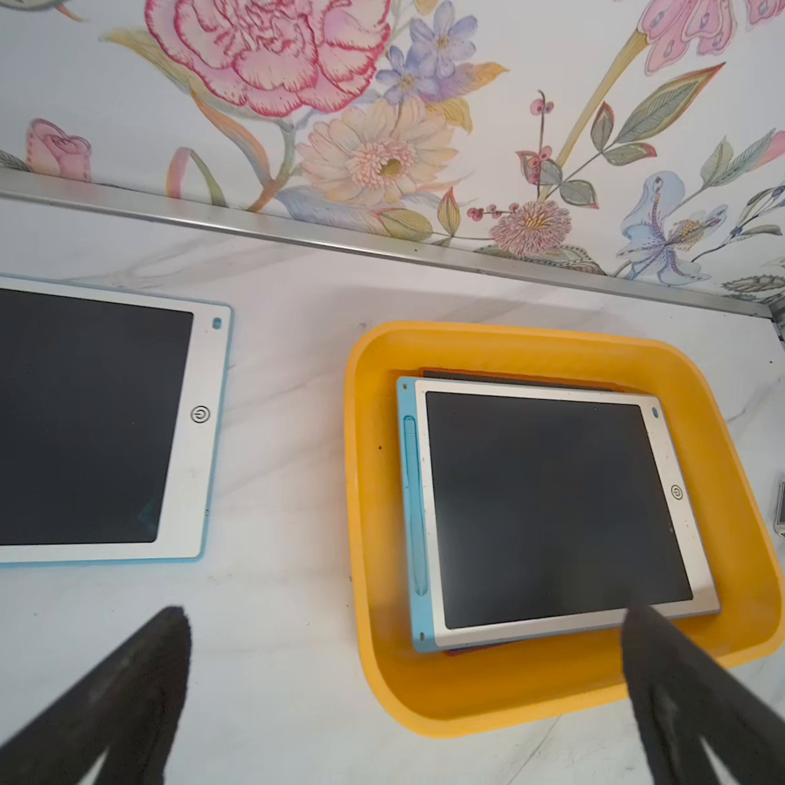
Starting at the middle of the photo, does the path to the blue-edged white tablet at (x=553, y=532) head towards or away from the right border?
Answer: towards
Is a rightward sweep from the image centre the one that risks meeting the blue-edged white tablet?
Answer: yes
